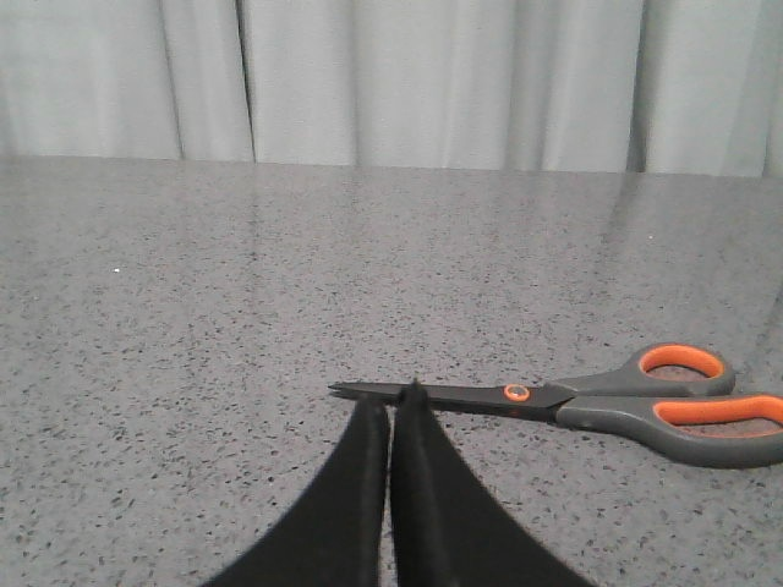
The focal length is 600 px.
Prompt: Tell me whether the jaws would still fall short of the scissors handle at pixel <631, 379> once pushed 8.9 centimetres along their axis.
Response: yes

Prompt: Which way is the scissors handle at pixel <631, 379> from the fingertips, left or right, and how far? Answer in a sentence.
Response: To line the gripper up with the scissors handle at pixel <631, 379>, it needs to move 111 millimetres right.

